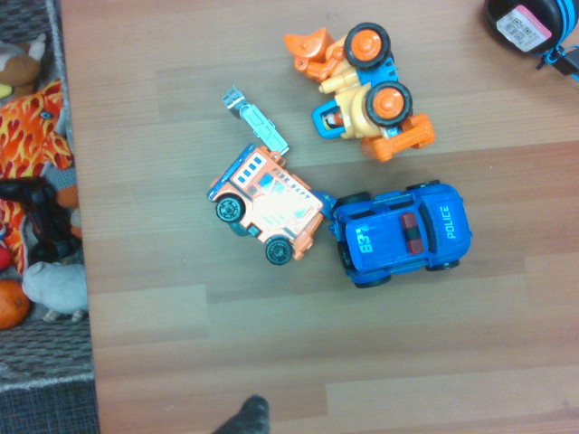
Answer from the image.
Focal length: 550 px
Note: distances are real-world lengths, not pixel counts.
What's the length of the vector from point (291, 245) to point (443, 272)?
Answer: About 12.8 centimeters
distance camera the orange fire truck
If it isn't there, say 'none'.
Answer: About 39.9 centimeters
